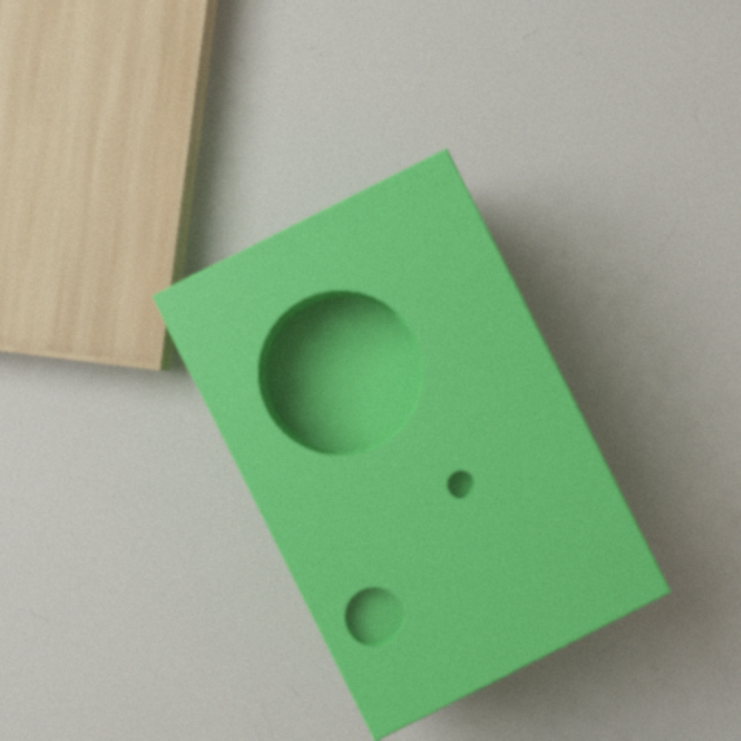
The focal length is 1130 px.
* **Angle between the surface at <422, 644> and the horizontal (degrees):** 0 deg
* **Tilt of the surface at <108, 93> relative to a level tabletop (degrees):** 0 deg
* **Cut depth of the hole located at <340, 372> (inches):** 0.7 inches
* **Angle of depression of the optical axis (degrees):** 88 deg
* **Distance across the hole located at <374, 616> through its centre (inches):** 0.5 inches
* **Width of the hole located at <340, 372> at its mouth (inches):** 1.5 inches
